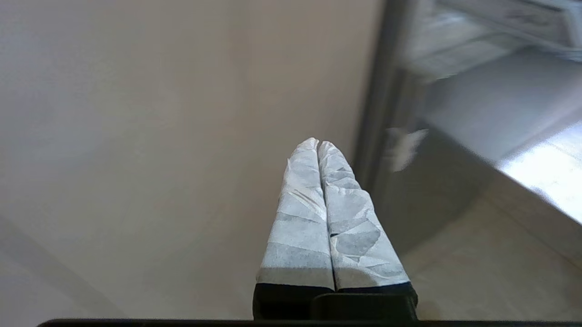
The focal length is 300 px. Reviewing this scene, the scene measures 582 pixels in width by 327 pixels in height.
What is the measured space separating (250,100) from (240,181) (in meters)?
0.15

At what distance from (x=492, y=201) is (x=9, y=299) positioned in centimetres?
143.5

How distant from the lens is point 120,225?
0.42 meters

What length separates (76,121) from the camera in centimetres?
30.2

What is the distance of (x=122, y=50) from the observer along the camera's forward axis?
282 mm

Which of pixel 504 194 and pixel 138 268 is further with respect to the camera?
pixel 504 194

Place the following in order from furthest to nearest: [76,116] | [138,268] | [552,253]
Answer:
1. [552,253]
2. [138,268]
3. [76,116]

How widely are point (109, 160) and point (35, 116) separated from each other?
0.273 ft

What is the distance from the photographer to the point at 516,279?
98.9cm

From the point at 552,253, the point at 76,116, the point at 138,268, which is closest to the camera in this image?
the point at 76,116

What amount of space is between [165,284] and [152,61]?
1.421 ft

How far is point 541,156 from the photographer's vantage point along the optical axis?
4.434 feet

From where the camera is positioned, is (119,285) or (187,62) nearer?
(187,62)

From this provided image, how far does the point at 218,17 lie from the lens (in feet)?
1.01

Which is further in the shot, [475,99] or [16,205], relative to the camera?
[475,99]

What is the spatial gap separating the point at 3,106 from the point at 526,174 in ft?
5.39

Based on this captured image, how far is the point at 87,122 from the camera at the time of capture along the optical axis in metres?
0.31

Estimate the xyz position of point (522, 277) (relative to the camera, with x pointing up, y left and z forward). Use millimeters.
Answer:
(-382, -784, 993)

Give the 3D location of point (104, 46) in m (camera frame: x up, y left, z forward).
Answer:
(0.111, 0.175, 0.273)

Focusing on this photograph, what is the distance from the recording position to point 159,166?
0.39 metres

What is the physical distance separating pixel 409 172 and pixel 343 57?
281 mm

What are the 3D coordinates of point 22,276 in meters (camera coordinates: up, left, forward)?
(-0.148, 0.359, 0.387)

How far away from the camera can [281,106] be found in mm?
430
